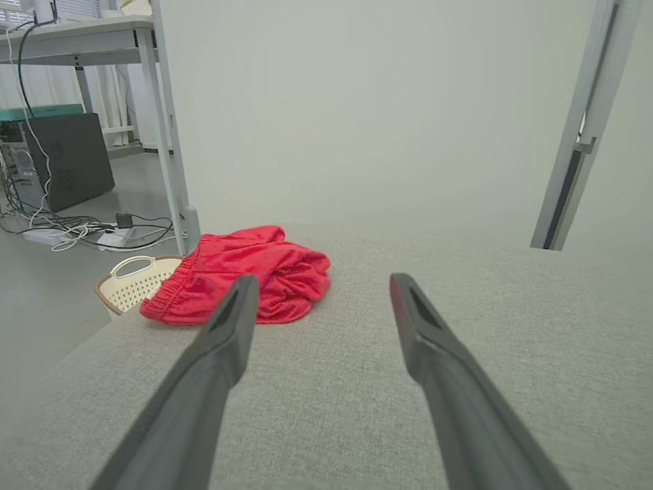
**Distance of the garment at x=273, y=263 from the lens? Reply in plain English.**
The camera is separated from the garment at x=273, y=263 by 30.9 cm.

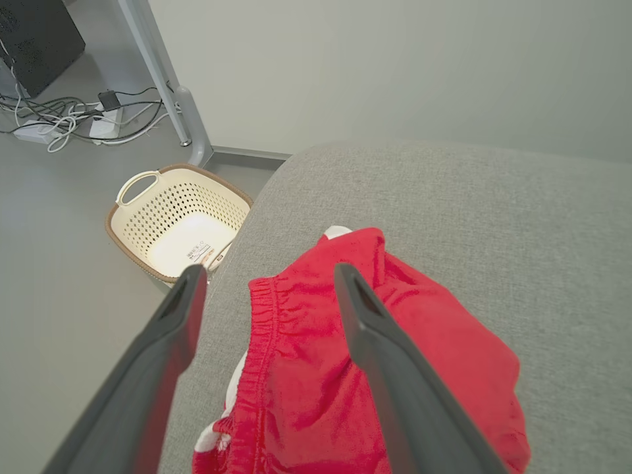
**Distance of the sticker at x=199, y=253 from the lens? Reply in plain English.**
The camera is separated from the sticker at x=199, y=253 by 71.5 cm.

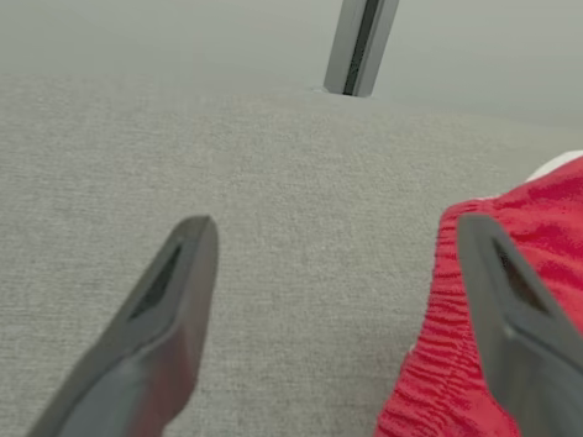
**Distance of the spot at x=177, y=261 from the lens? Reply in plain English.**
The camera is separated from the spot at x=177, y=261 by 9.4 cm.

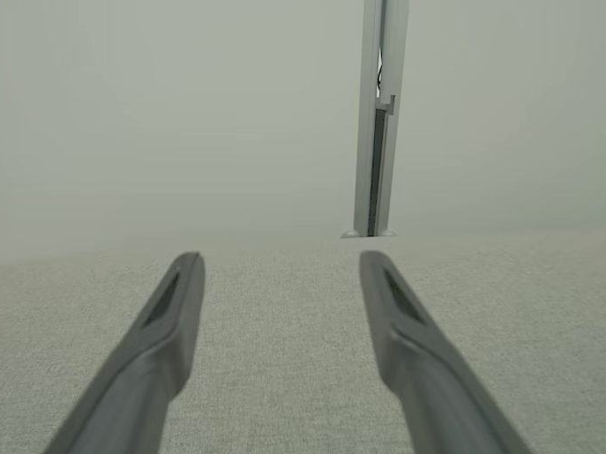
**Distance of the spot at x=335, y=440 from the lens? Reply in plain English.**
The camera is separated from the spot at x=335, y=440 by 24.7 cm.

